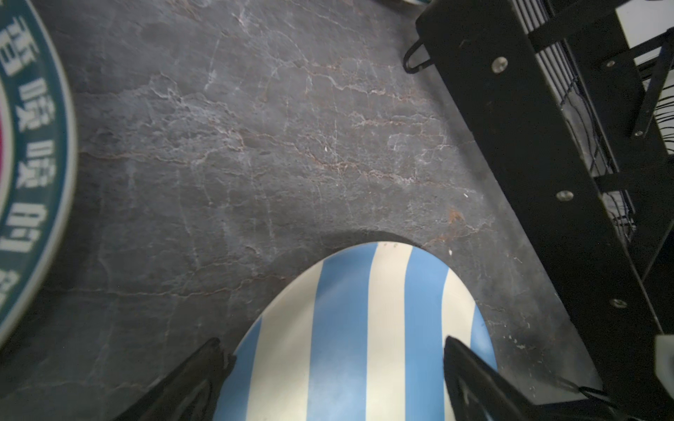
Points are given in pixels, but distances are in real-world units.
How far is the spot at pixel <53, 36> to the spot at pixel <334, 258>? 14.8 cm
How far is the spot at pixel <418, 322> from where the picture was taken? 15.4 cm
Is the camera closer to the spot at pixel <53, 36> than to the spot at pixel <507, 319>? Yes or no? yes
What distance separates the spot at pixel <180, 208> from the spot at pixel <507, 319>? 26.3 cm
